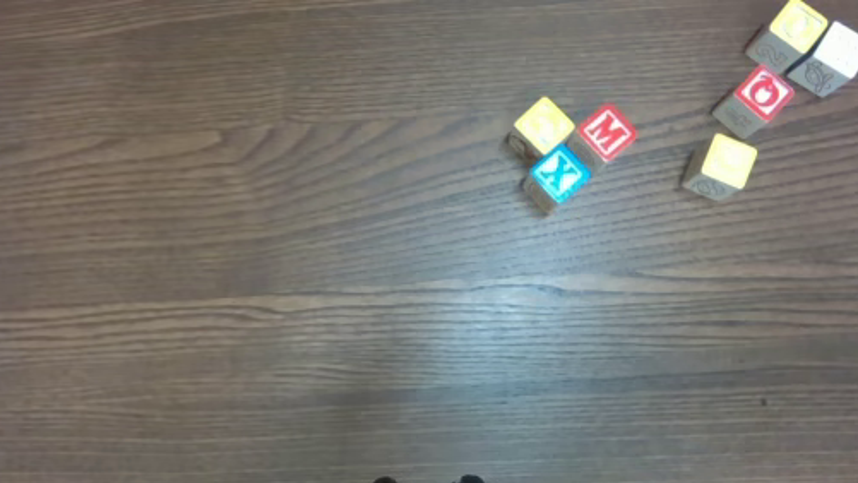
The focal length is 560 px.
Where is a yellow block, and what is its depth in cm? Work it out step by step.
Position in the image: (543, 125)
Opposite edges: (528, 110), (560, 141)
Size in pixels = sqrt((560 - 528)^2 + (141 - 110)^2) = 45 px
Real size: about 3.0 cm
Distance = focal length * real size / size in pixels = 560 * 3.0 / 45 = 37.3 cm
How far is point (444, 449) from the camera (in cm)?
37.9
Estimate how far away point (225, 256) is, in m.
0.393
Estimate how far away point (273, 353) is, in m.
0.386
